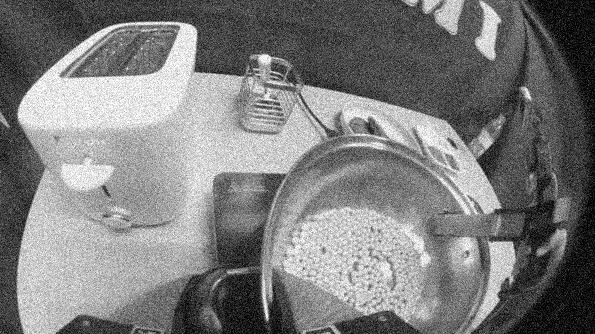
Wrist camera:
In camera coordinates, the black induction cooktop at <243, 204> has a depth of twenty-four centimetres.
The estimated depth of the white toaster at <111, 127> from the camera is eleven centimetres.
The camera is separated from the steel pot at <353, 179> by twenty-five centimetres.
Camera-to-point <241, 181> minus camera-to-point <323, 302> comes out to sixteen centimetres.
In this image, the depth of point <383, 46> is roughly fifty-four centimetres.
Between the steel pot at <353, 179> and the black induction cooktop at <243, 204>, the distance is twelve centimetres.
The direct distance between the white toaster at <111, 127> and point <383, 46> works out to sixty-seven centimetres.
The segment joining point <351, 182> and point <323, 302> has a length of seventeen centimetres.
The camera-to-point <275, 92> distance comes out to thirty-six centimetres.
